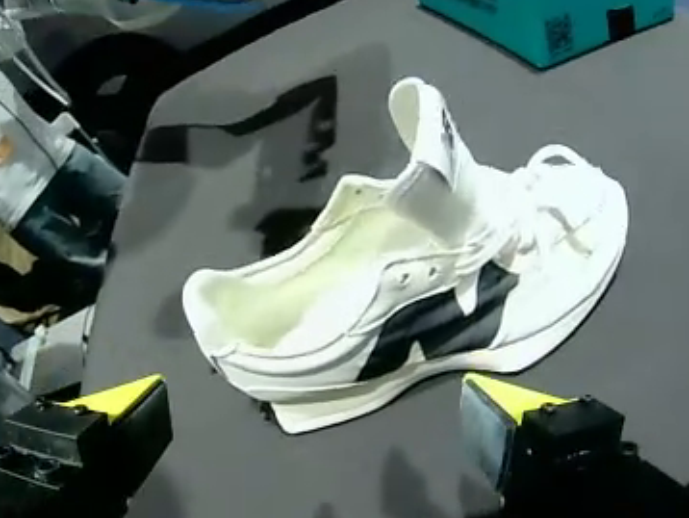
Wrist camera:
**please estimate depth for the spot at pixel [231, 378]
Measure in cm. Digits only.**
22.3

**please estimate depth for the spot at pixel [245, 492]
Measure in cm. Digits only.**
24.6

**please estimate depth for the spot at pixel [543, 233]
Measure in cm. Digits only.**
21.1

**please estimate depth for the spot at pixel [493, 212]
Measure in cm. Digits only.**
19.2

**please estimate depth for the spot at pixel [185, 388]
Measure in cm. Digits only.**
32.1

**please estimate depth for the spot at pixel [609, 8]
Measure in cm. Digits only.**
35.6

